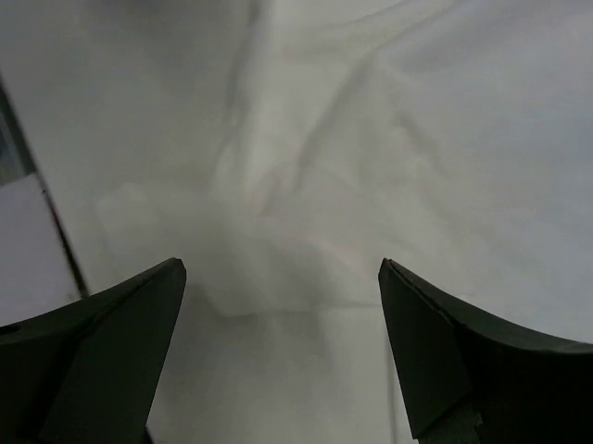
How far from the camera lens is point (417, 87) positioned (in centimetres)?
25.0

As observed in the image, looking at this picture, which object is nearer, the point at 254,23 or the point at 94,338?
the point at 94,338

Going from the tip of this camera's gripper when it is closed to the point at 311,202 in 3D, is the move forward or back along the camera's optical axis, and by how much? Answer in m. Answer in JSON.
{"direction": "forward", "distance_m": 0.104}

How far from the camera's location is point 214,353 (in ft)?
0.844

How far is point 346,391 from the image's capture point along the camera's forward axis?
25.7 cm

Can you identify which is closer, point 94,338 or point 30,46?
point 94,338

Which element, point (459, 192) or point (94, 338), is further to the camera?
point (459, 192)

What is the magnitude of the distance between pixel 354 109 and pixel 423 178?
0.068 m

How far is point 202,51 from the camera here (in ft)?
0.827

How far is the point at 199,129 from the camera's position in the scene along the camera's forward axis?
25.4 cm

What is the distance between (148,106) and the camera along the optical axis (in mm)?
254

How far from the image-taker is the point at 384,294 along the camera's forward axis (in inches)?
5.61

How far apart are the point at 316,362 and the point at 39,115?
10.38 inches

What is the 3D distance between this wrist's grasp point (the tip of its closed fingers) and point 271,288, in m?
0.110

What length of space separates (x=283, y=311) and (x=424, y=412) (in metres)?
0.164

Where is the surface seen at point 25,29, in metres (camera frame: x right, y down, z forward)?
(-0.191, -0.140, 0.253)

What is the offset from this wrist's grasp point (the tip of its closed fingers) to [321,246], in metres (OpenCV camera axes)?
(0.023, -0.003, 0.104)

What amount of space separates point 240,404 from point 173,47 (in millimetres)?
258

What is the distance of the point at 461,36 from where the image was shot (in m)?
0.249

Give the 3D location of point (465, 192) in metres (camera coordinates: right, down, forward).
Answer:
(0.118, -0.024, 0.252)

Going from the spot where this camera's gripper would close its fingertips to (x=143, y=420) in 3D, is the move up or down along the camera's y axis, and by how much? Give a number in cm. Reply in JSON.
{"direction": "down", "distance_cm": 4.3}

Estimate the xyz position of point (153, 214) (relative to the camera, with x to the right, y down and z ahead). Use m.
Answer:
(-0.101, -0.009, 0.255)

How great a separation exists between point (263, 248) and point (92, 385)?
175 millimetres

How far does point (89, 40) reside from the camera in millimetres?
253

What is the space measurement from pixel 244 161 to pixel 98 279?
134 mm
